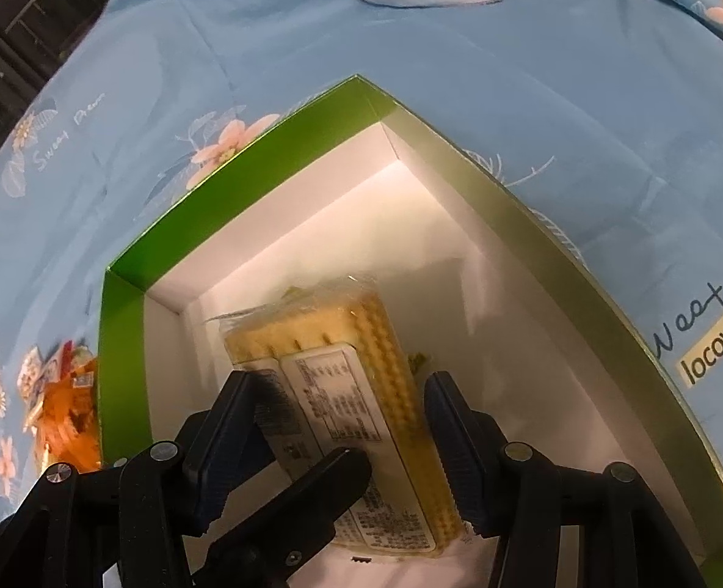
Input: how far away is the point at column 311, row 389 from the point at column 593, row 468
[cm] Round it. Number only.
Output: 12
Input: depth from camera for the point at column 311, row 389
[cm] Round it. Number only.
Output: 11
Input: Measure the point at column 43, row 136 to the point at column 342, row 391, straight line. [cm] Round it. Number only.
Output: 65
Input: Determine the additional camera distance of the point at column 43, row 136 over the point at column 411, row 317. [cm] Round it. Number only.
Output: 22
Input: The point at column 593, row 468 — depth? [cm] Round it. Number only.
Output: 12
Input: Of the point at column 406, row 134 and the point at column 346, row 352, which has the smaller depth?
Output: point at column 346, row 352
